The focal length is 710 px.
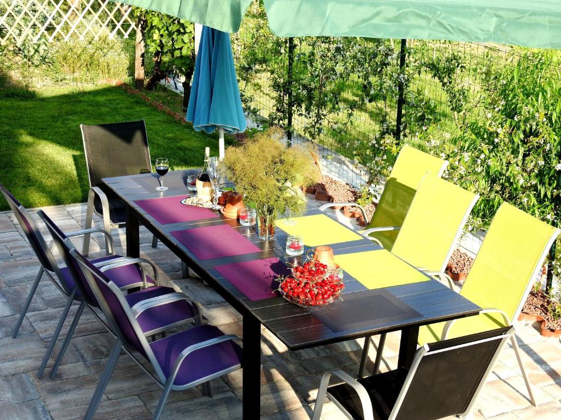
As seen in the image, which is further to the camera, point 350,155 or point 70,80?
point 70,80

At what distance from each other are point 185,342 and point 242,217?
2.95 feet

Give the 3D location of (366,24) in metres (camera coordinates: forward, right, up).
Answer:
(2.90, 0.35, 0.75)

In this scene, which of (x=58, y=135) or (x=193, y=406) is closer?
(x=193, y=406)

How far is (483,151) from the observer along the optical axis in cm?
499

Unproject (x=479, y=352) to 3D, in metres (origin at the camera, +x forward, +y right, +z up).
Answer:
(2.69, 0.75, -0.54)

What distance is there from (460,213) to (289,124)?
398 cm

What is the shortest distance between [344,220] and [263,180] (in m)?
2.70

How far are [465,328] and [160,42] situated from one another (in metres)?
7.27

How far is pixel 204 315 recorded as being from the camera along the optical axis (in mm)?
4425

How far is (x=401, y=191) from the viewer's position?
4.88 meters

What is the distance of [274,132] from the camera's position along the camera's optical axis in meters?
3.82

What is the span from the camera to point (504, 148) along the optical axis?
193 inches

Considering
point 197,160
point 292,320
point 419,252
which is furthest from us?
point 197,160

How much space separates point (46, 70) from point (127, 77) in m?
1.23

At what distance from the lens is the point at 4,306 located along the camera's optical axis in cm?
444

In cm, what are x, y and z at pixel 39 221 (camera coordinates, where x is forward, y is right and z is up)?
(590, -199, -10)

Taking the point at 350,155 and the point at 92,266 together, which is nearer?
the point at 92,266

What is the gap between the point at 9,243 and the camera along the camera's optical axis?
537 centimetres

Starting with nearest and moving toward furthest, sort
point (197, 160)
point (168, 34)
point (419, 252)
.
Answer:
1. point (419, 252)
2. point (197, 160)
3. point (168, 34)

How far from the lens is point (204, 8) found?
293cm

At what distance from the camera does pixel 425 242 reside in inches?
168

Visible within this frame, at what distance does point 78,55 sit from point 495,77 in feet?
24.3
